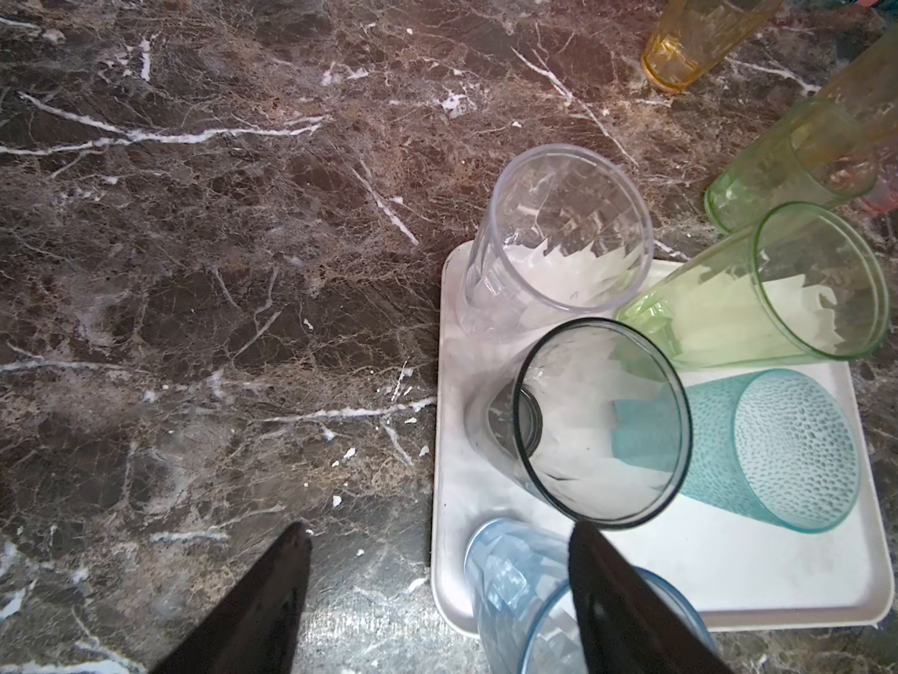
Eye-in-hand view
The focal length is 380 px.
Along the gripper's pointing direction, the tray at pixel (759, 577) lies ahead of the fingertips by 0.12 m.
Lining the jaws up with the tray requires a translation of 0.26 m to the right and 0.22 m down.
